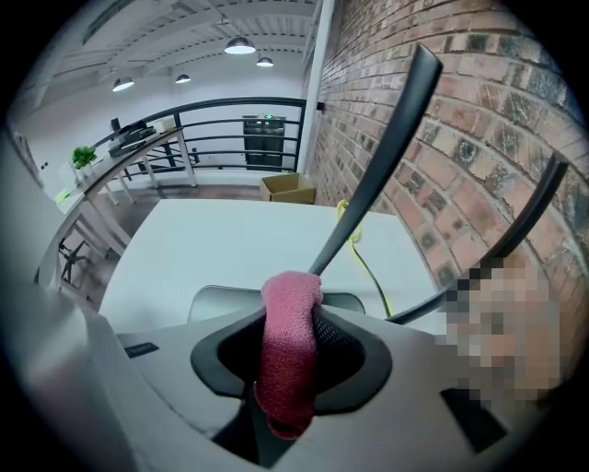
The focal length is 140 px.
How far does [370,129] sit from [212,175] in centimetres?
179.9

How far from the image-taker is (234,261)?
19.5cm

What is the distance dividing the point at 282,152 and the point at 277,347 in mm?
1869

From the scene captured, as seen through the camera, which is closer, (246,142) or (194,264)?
(194,264)

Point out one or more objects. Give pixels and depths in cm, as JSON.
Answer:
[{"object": "cloth", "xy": [289, 341], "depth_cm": 6.7}, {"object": "antenna", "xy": [377, 156], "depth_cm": 4.9}]

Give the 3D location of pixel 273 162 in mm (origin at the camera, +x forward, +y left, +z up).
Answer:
(1834, 289, 1009)

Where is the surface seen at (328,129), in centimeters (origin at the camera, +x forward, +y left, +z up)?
(97.2, -28.0, 86.0)

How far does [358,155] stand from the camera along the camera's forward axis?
53.7cm

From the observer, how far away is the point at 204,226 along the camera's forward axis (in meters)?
0.229

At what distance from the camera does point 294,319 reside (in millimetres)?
77

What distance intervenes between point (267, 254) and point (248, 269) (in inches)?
1.44

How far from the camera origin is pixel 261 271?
7.52 inches

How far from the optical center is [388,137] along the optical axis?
4.2 centimetres

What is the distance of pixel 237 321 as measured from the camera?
0.073 metres

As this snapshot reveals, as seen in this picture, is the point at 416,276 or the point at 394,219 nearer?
the point at 416,276

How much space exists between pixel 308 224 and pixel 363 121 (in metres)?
0.579

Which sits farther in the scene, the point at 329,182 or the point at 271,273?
the point at 329,182

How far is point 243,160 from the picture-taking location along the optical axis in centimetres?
182.2
